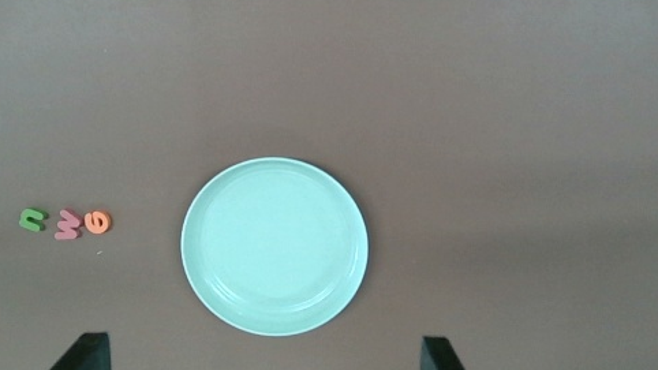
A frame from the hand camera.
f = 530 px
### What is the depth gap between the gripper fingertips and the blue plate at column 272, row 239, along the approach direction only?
0.409 meters along the approach axis.

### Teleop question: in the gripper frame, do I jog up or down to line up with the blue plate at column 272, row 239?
The gripper should go down.

